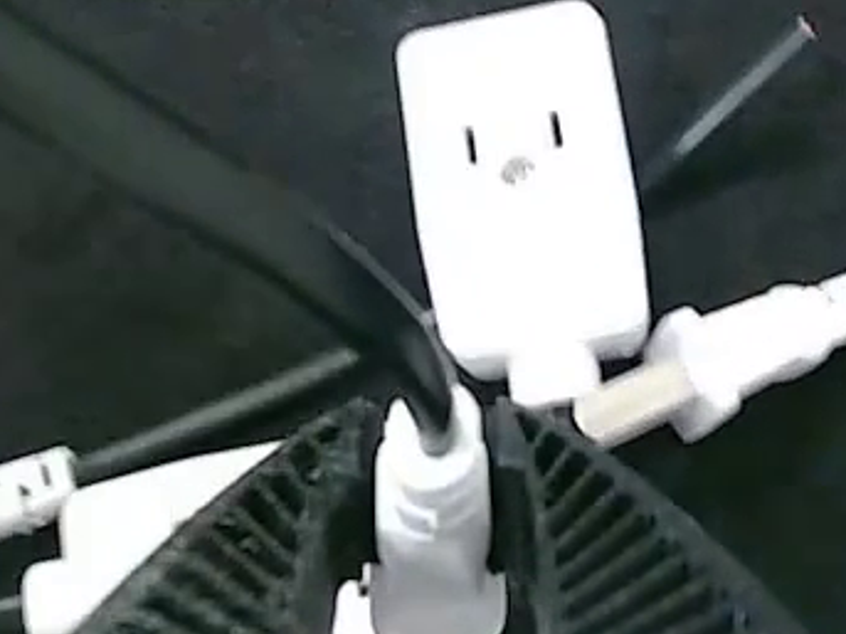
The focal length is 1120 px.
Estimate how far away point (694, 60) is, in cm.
18.1
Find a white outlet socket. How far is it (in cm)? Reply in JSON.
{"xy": [521, 188], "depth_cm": 15.3}
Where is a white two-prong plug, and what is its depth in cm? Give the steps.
Location: (432, 558)
Edges: (376, 533), (488, 517)
Apparent size = sqrt((488 - 376)**2 + (533 - 517)**2) = 113 px
Physical size ~ 1.2 cm
Depth = focal length * physical size / apparent size = 1120 * 1.2 / 113 = 11.9 cm
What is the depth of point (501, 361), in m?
0.149
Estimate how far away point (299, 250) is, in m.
0.077
